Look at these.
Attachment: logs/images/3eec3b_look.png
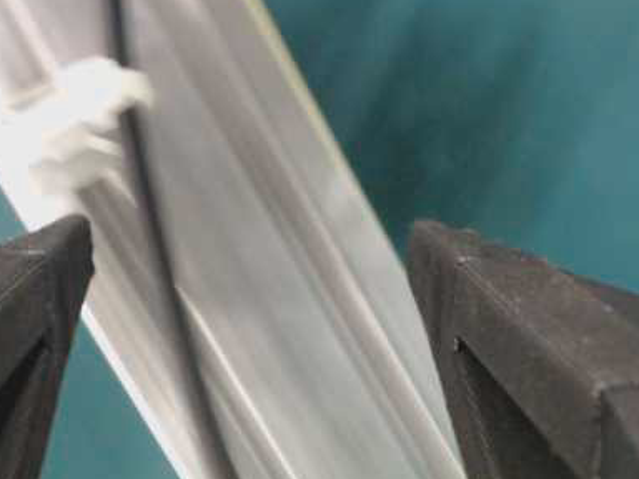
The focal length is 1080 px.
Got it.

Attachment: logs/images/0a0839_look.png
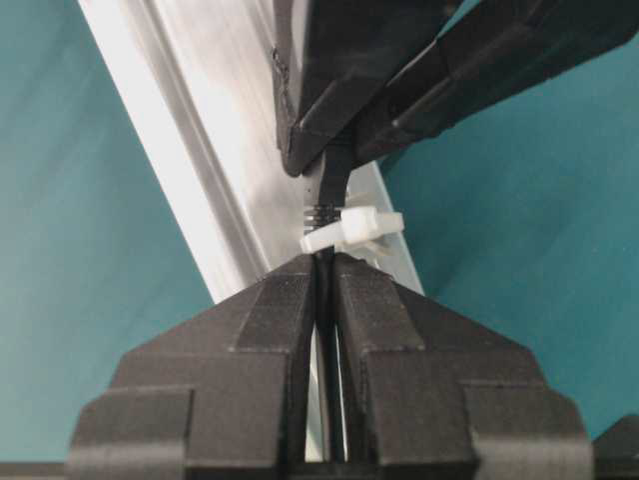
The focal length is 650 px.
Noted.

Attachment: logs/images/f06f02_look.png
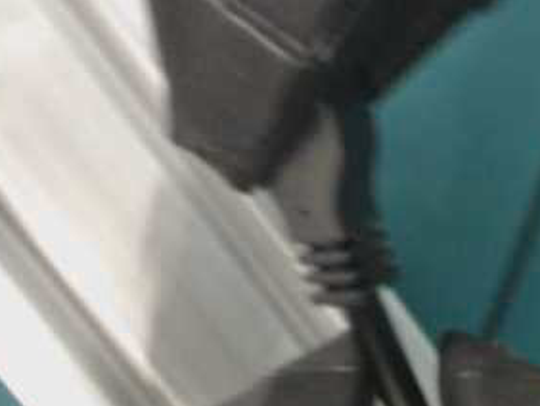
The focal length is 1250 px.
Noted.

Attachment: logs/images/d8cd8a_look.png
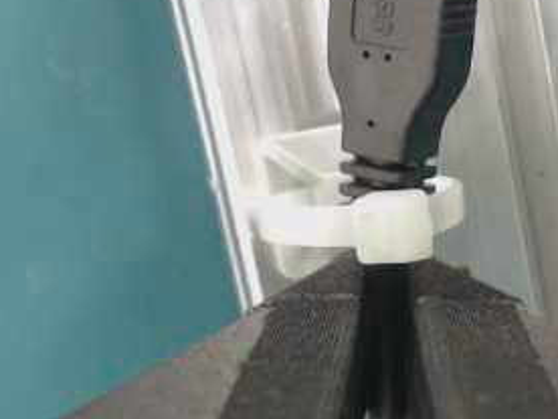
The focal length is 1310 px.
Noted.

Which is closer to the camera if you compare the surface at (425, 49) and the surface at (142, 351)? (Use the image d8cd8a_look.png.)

The surface at (425, 49)

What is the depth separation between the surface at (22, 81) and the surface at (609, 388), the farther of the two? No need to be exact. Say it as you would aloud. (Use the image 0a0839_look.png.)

Four centimetres

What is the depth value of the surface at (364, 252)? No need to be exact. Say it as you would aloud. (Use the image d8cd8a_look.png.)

Thirteen centimetres

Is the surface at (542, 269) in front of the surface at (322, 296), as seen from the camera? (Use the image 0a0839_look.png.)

No

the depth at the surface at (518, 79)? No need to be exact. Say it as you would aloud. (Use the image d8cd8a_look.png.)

Nineteen centimetres

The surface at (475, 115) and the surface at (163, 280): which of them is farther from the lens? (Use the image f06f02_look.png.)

The surface at (475, 115)

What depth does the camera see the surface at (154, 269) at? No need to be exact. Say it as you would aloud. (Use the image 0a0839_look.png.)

Twenty-two centimetres

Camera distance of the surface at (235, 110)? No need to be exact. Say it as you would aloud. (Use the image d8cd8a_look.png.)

Nineteen centimetres

